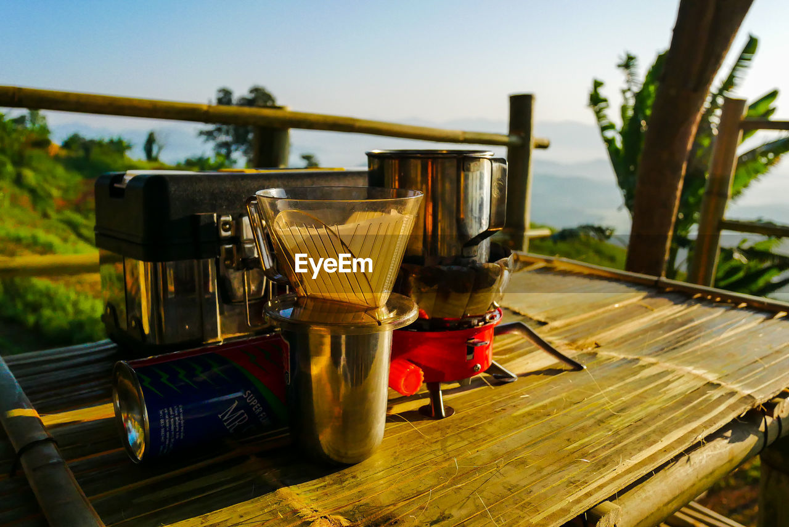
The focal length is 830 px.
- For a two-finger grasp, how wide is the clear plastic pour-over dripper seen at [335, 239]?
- 10.5 centimetres.
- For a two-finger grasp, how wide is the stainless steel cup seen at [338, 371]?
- 7.2 centimetres.
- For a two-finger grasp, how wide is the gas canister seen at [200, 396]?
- 7.0 centimetres.
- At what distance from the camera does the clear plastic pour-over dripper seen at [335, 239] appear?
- 55.8 centimetres.
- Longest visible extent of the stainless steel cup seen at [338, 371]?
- 11.4 centimetres.
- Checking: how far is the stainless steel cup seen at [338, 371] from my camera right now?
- 58.1 centimetres.
